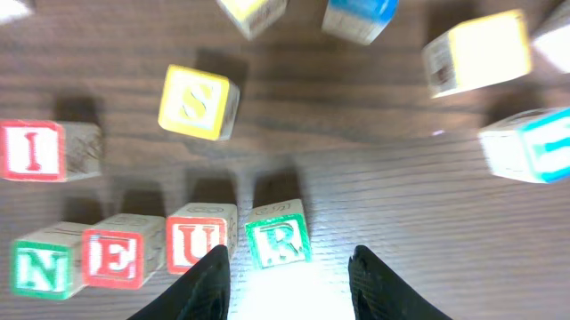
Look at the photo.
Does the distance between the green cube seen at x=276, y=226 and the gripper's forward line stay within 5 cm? yes
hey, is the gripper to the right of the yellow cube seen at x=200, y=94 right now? yes
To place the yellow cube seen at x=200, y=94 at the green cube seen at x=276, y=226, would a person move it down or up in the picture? down
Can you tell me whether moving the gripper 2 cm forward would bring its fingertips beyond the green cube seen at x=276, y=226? no
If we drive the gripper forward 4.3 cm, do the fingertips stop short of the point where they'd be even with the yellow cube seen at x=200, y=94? yes
